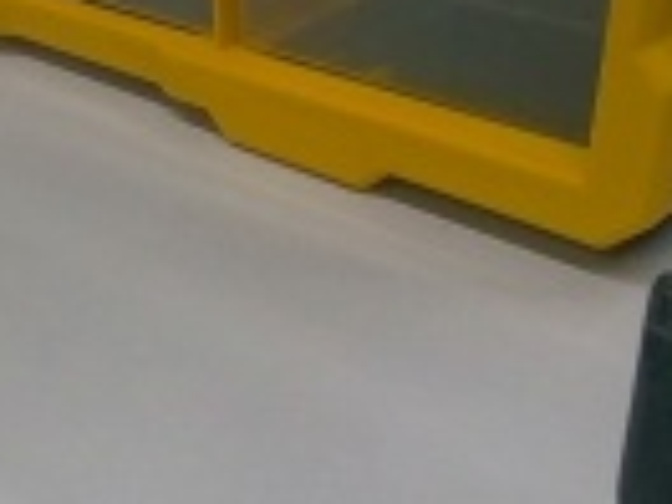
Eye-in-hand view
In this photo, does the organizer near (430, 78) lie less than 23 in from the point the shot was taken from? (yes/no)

Yes

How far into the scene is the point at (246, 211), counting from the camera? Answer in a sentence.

The point at (246, 211) appears at a camera distance of 12.0 in.

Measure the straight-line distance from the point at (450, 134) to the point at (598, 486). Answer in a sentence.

Taking depth into account, the point at (450, 134) and the point at (598, 486) are 4.0 in apart.

